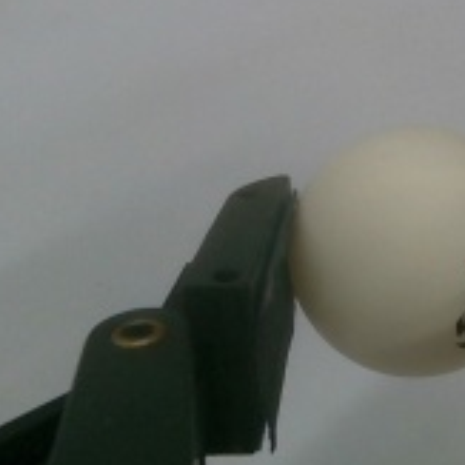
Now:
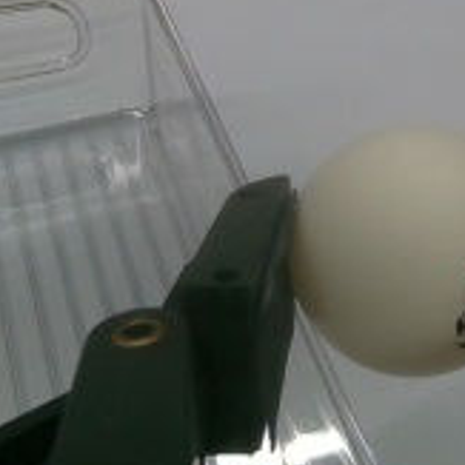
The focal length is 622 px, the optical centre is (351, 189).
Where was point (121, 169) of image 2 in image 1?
out of view
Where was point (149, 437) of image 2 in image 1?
on the gripper
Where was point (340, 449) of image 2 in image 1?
out of view
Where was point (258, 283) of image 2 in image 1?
on the gripper
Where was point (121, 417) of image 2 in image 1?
on the gripper
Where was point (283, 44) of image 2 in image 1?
out of view
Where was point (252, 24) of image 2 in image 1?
out of view
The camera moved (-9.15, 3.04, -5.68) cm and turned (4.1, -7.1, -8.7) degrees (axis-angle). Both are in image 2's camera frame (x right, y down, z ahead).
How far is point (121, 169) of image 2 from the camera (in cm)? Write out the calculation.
Same point in image 1: out of view, so can't triangulate
Estimated depth: about 24.3 cm
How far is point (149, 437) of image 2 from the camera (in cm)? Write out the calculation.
Same point in image 1: it moves with the camera, so can't triangulate
Estimated depth: about 5.4 cm
